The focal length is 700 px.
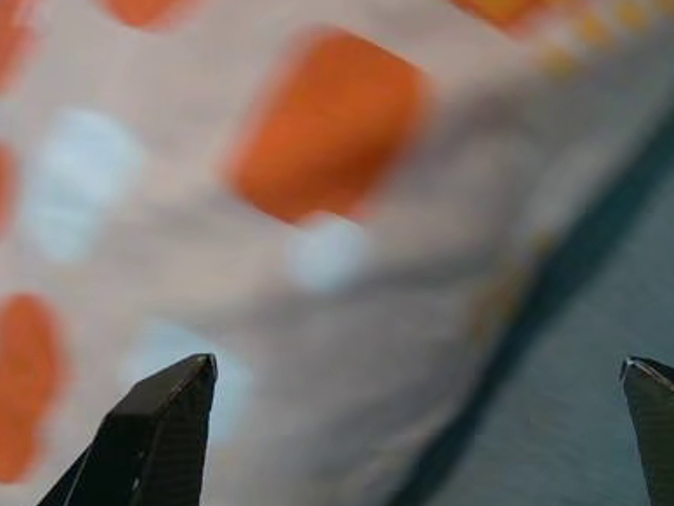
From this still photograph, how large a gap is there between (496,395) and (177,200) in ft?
0.443

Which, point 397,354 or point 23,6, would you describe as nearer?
point 397,354

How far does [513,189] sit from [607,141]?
39 mm

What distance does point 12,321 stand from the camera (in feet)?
0.807

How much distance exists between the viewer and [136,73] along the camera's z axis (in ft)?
0.708

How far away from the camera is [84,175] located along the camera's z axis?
0.736 feet

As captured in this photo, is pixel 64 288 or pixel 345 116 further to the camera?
pixel 64 288

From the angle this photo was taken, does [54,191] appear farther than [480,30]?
Yes

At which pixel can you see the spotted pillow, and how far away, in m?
(259, 175), 0.189 m

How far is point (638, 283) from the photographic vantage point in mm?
243

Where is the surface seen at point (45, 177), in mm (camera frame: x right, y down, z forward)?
(-98, -25, 240)

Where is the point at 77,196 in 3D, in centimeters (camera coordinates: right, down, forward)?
(-8.3, -1.8, 22.5)

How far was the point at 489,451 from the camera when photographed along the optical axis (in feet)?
0.824

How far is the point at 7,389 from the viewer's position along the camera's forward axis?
0.247 meters

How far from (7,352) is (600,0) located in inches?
8.77

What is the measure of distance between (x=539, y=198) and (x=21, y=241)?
17.6 cm

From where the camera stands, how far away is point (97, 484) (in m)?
0.077

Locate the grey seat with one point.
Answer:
[589, 453]

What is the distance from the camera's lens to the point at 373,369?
0.202 meters
